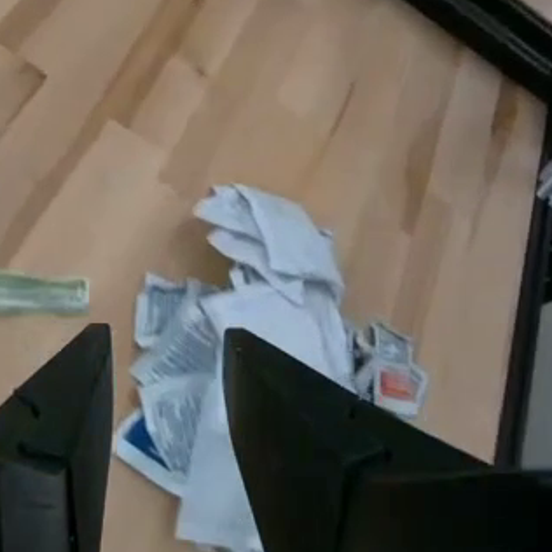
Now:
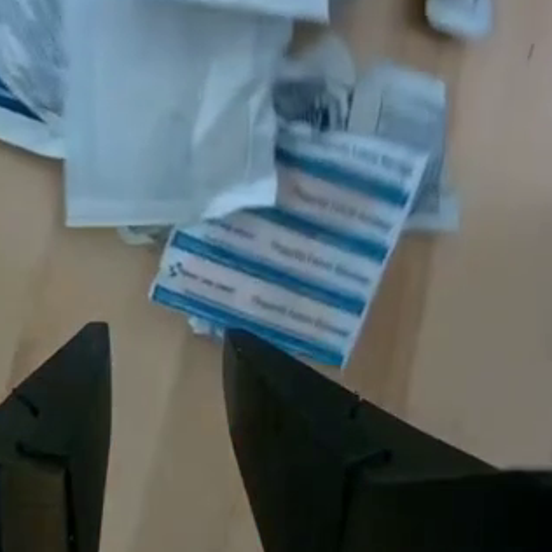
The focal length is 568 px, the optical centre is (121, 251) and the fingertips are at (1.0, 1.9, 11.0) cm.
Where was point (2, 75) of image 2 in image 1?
[156, 444]
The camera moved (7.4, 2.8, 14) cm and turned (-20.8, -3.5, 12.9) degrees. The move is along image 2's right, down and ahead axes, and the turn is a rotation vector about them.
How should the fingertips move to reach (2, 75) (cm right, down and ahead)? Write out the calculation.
Match in image 1: (156, 444)
Lens distortion: small
Without the rotation = (156, 444) rotated by (20.8, 3.5, -12.9) degrees = (206, 217)
Disparity in x = 206 - 2 = 204 px
Pixels from centre = 206 - 121 = 85 px
Depth = (focal length * move right - pixels from centre * move ahead) / disparity = (568 * 7.4 - 85 * 14) / 204 = (4203.2 - 1190) / 204 = 3013.2 / 204 = 14.8 cm
Right of the camera = (x - centre x) * depth / focal length = (2 - 121) * 14.8 / 568 = -3.1 cm
Down from the camera = (y - centre y) * depth / focal length = (75 - 251) * 14.8 / 568 = -4.6 cm
Offset = (right, down, depth) - fingertips = (-3.1, -4.6, 14.8) - (1.0, 1.9, 11.0) = (-4.1, -6.5, 3.8) cm
Would closing now pinch that exact spot? no
